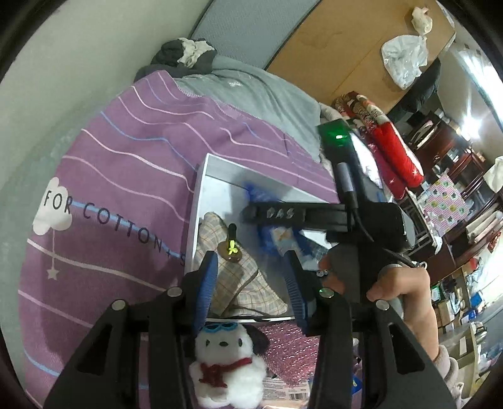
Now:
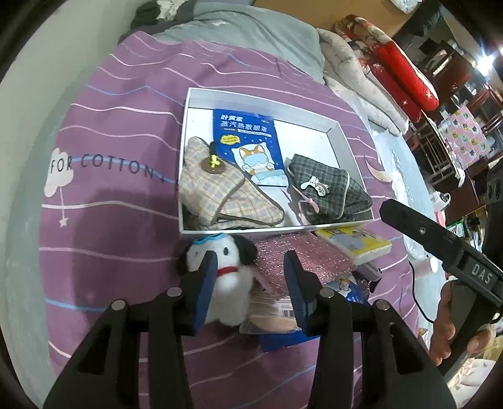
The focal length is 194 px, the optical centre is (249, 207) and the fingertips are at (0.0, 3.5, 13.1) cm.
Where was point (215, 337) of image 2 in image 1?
out of view
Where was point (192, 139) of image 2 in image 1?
[209, 216]
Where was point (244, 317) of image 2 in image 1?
[258, 403]
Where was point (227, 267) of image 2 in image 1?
[242, 359]
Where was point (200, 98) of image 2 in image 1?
[217, 168]
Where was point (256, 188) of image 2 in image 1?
[267, 281]
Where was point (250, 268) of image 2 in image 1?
[263, 359]
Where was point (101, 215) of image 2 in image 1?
[100, 283]
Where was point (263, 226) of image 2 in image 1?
[271, 317]
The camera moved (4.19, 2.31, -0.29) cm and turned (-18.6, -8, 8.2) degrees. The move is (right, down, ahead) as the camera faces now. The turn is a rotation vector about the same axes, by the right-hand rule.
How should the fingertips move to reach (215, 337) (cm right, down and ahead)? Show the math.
Same point in image 1: out of view, so can't triangulate
Depth by eye ≈ 13.9 cm
Right of the camera ≈ -2.9 cm
Down from the camera ≈ 11.3 cm
Offset = (right, down, depth) − fingertips = (-2.9, 11.3, 13.9) − (0.0, 3.5, 13.1) = (-2.9, 7.8, 0.8) cm
Between the fingers? no
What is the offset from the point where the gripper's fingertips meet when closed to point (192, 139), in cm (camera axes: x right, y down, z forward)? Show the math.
Same point in image 1: (209, 216)
Lens distortion: too large to triangulate
Depth by eye ≈ 18.9 cm
Right of the camera ≈ -5.9 cm
Down from the camera ≈ -7.1 cm
Offset = (right, down, depth) − fingertips = (-5.9, -7.1, 18.9) − (0.0, 3.5, 13.1) = (-5.9, -10.6, 5.8) cm
Between the fingers? no
